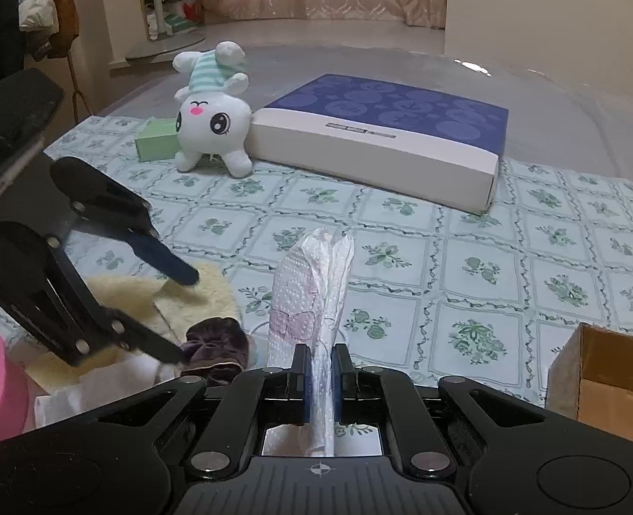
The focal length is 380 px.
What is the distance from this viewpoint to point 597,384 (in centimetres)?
24.3

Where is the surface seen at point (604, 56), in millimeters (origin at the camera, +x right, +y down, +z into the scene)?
(934, -661, 819)

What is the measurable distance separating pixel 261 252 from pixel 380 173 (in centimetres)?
18.0

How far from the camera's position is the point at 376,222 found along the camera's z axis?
42.2 centimetres

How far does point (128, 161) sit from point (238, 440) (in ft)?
2.074

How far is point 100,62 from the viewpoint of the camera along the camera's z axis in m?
1.430

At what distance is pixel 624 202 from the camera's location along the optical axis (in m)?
0.431

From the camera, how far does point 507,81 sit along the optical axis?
33.26 inches

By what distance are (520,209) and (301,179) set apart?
0.961 feet

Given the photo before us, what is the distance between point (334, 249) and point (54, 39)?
4.362ft

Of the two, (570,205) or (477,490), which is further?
(570,205)

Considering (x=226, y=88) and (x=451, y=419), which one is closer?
(x=451, y=419)

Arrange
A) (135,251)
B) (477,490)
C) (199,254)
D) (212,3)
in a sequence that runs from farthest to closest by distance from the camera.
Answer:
(212,3)
(199,254)
(135,251)
(477,490)

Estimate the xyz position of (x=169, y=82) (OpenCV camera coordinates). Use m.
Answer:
(-0.405, -0.481, 0.896)

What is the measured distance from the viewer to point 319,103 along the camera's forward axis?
54.9 cm

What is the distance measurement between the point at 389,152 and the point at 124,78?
160.1cm

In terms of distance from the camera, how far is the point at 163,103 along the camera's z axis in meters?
0.771

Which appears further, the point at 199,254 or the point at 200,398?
the point at 199,254

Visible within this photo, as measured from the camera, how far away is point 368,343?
0.308 meters

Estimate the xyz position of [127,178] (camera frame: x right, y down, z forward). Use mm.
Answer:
(-302, -127, 540)

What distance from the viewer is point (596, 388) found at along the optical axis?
0.789 feet

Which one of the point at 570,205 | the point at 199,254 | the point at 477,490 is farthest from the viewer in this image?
the point at 570,205

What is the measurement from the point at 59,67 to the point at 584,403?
6.228 feet
